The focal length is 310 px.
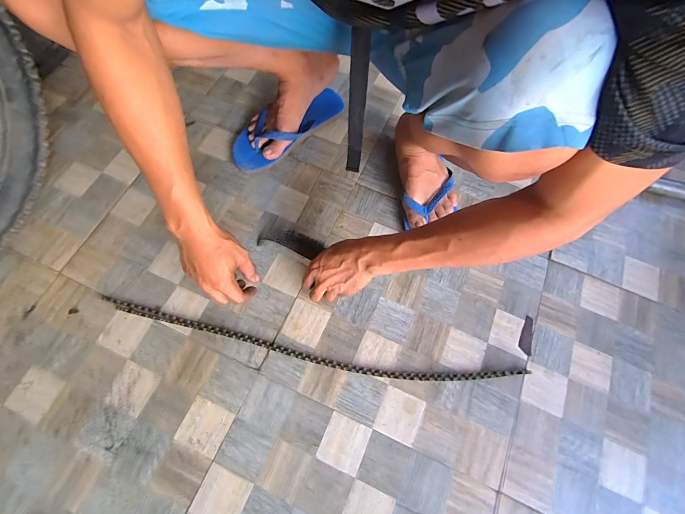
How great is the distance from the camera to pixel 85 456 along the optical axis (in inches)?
17.81

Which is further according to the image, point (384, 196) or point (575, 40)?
point (384, 196)

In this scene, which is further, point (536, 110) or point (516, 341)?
point (516, 341)

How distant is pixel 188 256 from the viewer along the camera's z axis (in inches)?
16.88

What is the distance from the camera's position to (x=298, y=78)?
1.867 feet

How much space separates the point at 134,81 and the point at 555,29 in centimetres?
37.6

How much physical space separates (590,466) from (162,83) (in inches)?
30.35

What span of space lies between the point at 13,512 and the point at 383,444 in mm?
519

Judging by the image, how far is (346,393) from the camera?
48.8 centimetres

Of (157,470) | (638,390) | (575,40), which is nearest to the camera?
(575,40)

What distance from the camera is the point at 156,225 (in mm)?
585

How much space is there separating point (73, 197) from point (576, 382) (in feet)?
3.160

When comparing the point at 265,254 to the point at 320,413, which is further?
the point at 265,254

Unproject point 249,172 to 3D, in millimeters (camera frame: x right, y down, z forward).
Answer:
(-189, -172, 635)

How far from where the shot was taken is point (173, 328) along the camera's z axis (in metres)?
0.518

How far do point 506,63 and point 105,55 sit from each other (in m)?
0.360

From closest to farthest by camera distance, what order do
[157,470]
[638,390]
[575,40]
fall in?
[575,40]
[157,470]
[638,390]

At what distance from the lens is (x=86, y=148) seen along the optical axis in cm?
64.0

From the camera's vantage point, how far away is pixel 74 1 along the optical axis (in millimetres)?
272

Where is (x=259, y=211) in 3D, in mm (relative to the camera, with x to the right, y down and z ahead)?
(-161, -87, 600)

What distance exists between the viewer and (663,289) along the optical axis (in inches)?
22.44

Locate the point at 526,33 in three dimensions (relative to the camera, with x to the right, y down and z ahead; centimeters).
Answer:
(10.9, -13.3, 18.4)

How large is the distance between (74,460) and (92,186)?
47.0 cm
